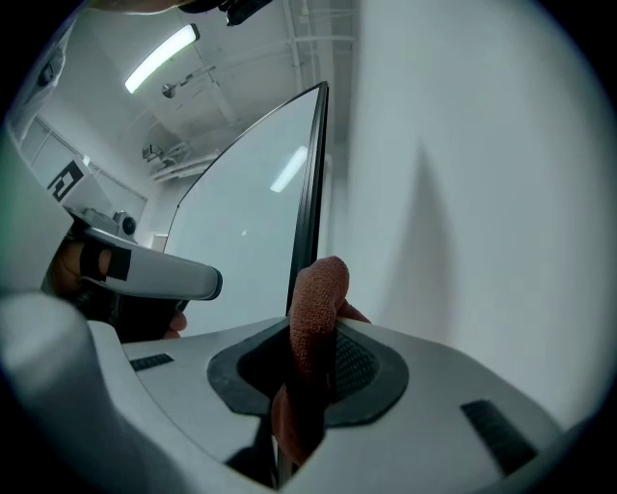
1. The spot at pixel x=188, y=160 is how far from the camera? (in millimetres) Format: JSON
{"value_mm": 1825}
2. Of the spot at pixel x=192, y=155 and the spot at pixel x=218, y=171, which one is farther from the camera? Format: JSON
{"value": "spot at pixel x=192, y=155"}
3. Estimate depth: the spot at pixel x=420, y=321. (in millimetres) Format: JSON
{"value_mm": 237}
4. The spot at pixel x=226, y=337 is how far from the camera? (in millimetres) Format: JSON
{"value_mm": 63}
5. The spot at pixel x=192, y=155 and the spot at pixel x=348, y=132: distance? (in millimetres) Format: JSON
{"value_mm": 2705}
